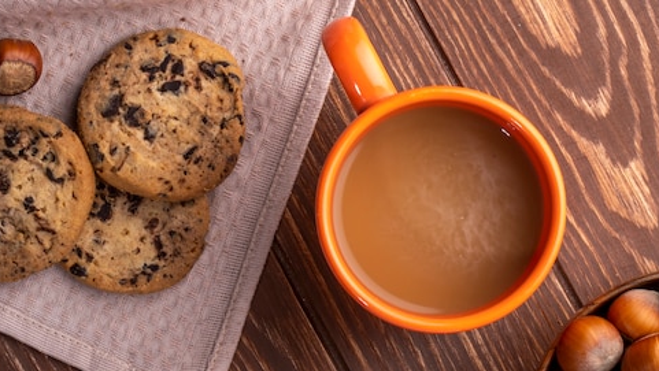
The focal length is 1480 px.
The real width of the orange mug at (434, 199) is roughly 3 inches.
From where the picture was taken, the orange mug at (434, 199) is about 19 inches away.
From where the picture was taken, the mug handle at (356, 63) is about 18 inches away.
